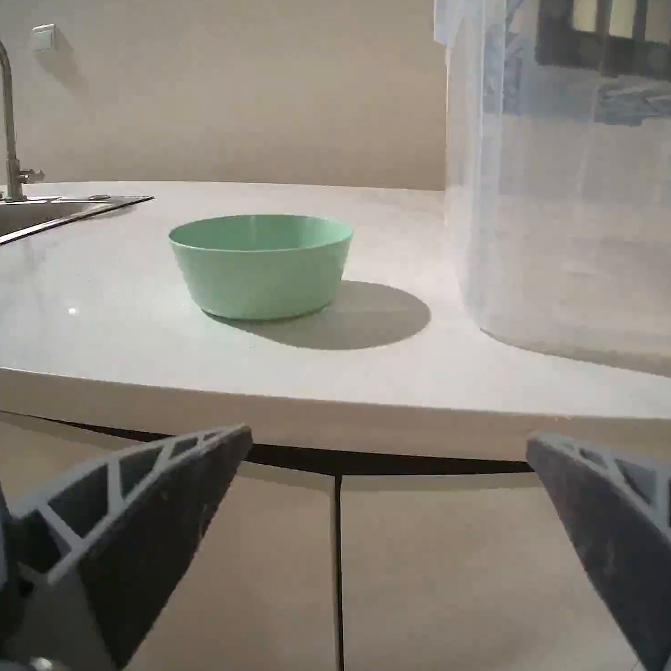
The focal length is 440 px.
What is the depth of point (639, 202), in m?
0.209
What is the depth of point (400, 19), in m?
1.007
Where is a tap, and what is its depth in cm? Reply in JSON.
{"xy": [16, 177], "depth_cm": 68.6}
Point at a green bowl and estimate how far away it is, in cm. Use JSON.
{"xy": [254, 265], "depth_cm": 23.5}
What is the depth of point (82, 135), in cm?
112.6
